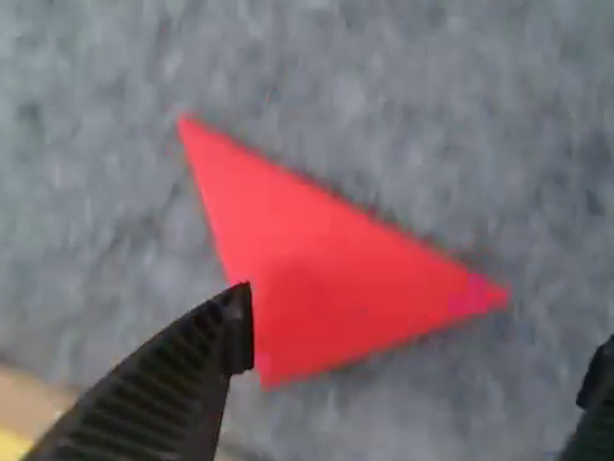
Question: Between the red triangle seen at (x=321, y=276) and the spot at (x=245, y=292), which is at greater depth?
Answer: the red triangle seen at (x=321, y=276)

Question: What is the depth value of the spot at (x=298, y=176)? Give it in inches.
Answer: 5.8in

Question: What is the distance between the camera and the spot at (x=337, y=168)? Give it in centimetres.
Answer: 14.8cm

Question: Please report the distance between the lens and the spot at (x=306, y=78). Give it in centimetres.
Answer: 14.6cm

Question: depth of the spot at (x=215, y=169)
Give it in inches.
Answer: 5.6in

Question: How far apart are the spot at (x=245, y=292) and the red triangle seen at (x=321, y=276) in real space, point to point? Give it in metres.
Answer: 0.034m

